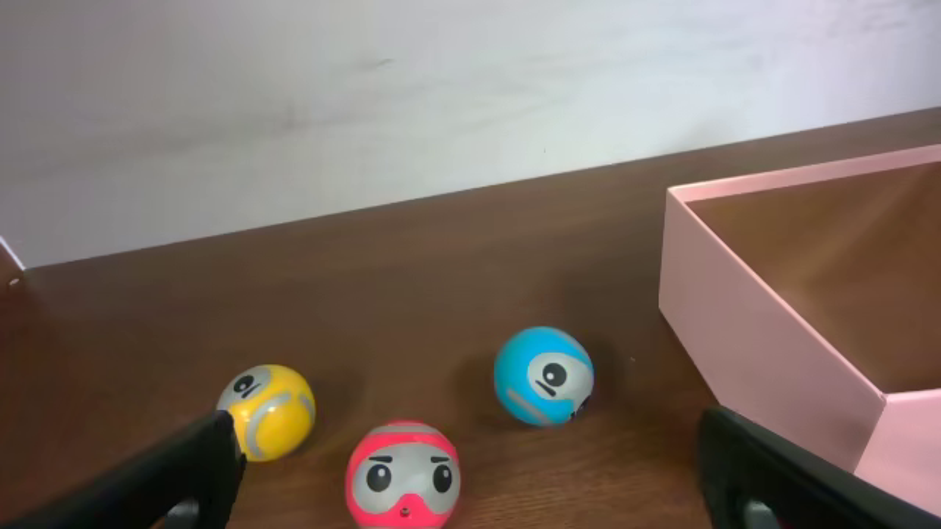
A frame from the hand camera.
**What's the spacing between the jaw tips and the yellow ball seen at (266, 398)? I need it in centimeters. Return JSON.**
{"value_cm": 22.1}

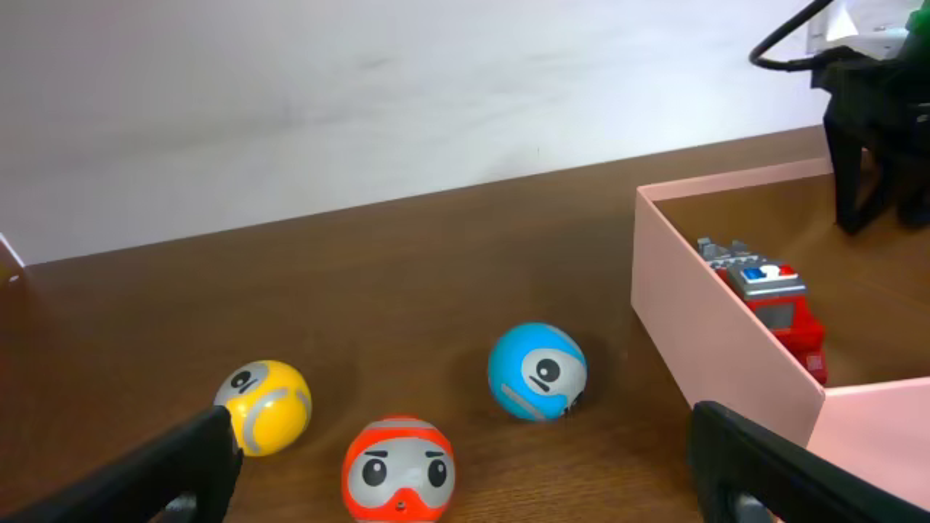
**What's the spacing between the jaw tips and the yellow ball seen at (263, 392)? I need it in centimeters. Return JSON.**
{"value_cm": 22.1}

